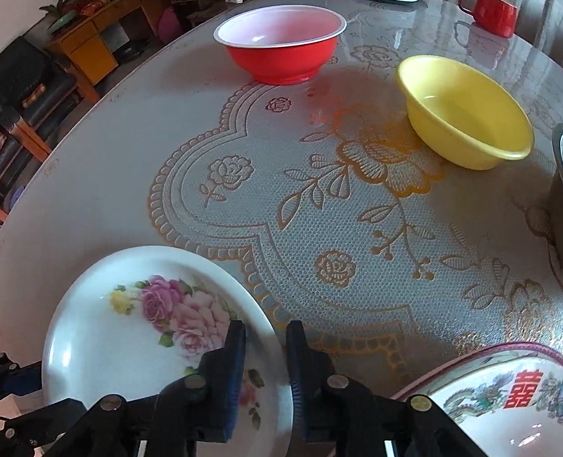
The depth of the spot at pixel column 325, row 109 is 21 centimetres.
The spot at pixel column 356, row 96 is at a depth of 21 centimetres.
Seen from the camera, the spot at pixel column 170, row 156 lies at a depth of 20 centimetres.
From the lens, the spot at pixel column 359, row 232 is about 15 centimetres away.
